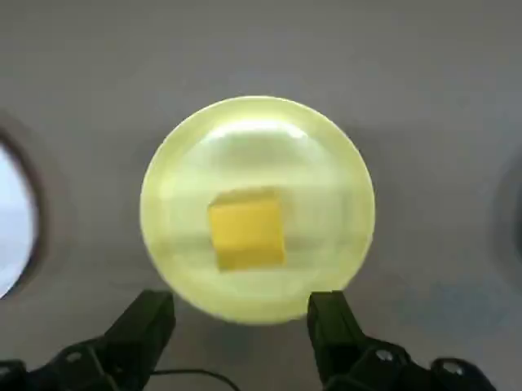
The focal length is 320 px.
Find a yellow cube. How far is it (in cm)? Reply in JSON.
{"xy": [246, 229], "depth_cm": 22.1}
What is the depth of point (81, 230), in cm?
27.2
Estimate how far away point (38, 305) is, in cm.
28.6
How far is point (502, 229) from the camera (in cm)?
27.1
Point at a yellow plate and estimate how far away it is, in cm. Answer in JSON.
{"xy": [326, 187], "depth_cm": 25.7}
